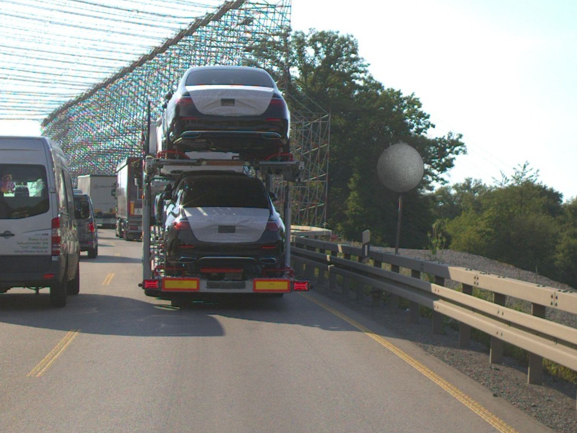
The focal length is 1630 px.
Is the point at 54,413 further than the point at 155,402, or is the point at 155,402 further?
the point at 155,402

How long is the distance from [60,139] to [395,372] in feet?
32.3

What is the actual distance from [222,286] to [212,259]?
18.1 inches

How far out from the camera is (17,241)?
2371 cm

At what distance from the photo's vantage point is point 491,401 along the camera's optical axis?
13.4 meters

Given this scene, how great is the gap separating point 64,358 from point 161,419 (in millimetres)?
4688

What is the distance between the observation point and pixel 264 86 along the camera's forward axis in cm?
2413

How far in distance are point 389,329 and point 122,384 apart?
7.39 meters

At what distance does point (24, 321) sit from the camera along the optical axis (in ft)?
70.6

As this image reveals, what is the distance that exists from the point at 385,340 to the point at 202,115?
604 centimetres

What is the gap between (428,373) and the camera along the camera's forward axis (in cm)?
1561

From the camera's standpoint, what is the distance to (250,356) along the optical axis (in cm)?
1691

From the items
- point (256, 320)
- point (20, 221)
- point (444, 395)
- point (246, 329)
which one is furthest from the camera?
point (20, 221)

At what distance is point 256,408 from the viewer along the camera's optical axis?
12761mm

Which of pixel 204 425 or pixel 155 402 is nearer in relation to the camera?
pixel 204 425

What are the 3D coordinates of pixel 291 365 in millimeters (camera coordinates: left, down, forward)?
(-35, 1468, 16162)

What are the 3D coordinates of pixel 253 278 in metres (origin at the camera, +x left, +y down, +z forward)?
(0.56, 0.99, 25.96)

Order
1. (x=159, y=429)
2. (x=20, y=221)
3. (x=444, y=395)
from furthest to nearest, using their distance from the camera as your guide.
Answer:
1. (x=20, y=221)
2. (x=444, y=395)
3. (x=159, y=429)

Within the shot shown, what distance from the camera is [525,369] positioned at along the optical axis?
16.6 metres

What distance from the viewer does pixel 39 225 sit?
23718 millimetres

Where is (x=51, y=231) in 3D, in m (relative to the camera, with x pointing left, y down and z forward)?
(3.47, 0.22, 23.79)

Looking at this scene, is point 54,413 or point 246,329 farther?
point 246,329

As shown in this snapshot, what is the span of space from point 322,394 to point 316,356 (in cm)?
345
